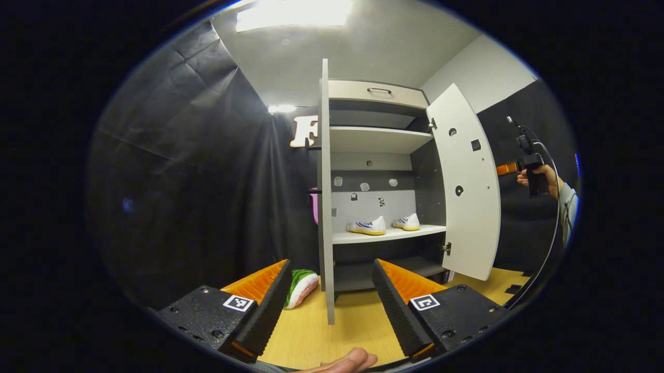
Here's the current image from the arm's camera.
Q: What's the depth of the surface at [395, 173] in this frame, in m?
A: Somewhere near 0.807 meters.
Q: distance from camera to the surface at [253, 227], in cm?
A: Around 86.7 centimeters.
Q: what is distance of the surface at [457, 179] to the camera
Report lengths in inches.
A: About 18.2 inches from the camera.
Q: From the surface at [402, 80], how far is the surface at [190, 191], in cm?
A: That's roughly 225.2 centimeters.
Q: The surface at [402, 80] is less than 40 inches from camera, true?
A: nope
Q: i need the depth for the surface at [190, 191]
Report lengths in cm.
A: Roughly 39.4 centimeters.
